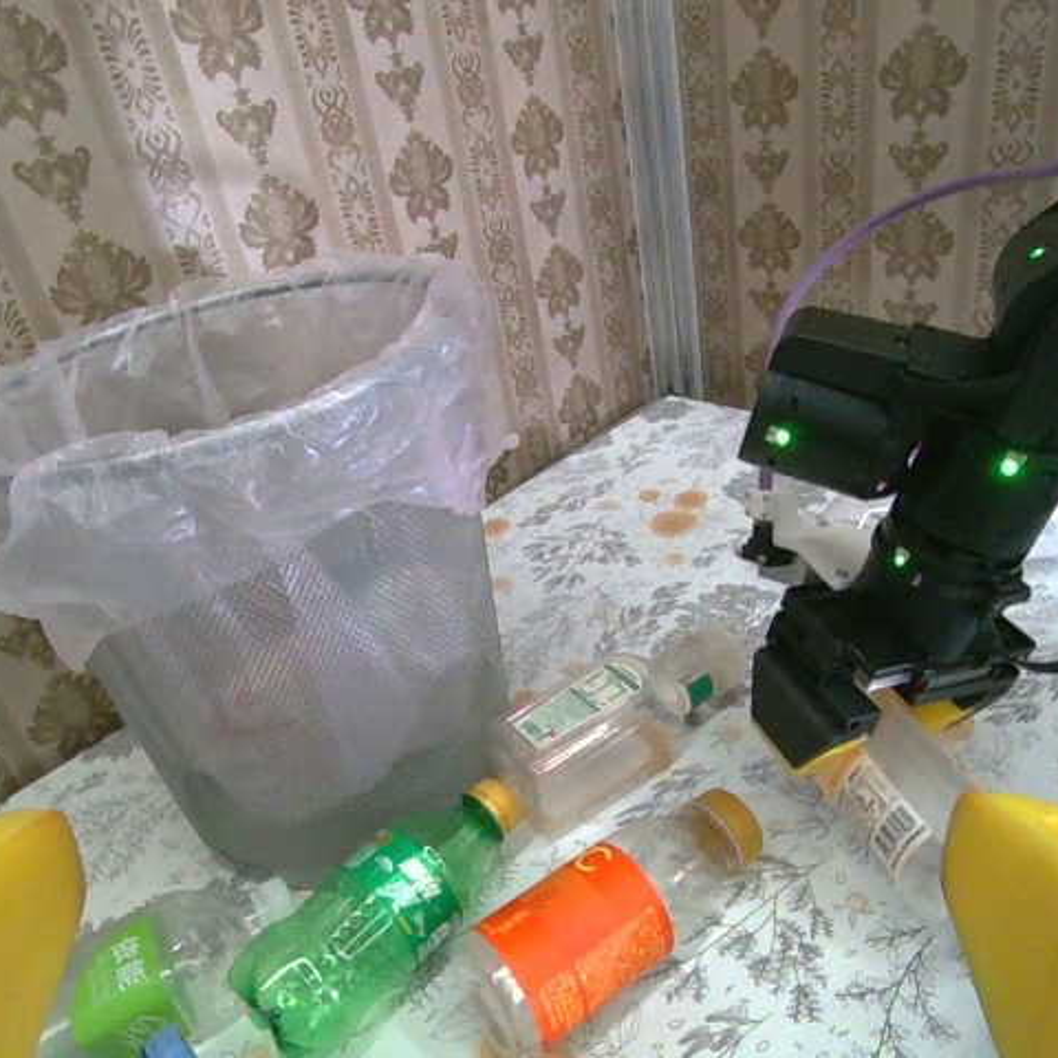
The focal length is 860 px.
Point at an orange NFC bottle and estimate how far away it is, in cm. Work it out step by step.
Location: (576, 937)
Edges: (478, 1009), (754, 822)
Span in pixels = √((754 − 478)² + (1009 − 822)²) = 333 px
True span ≈ 15.5 cm
Distance = focal length × true span / span in pixels = 860 × 15.5 / 333 = 40.0 cm
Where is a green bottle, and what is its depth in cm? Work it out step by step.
Location: (327, 970)
Edges: (346, 861), (426, 958)
Span in pixels = √((426 − 346)² + (958 − 861)²) = 126 px
True span ≈ 5.8 cm
Distance = focal length × true span / span in pixels = 860 × 5.8 / 126 = 39.6 cm
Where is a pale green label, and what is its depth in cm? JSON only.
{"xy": [120, 1008], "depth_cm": 38.3}
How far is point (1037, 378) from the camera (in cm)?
29.7
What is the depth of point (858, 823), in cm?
39.6
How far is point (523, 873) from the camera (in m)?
0.462
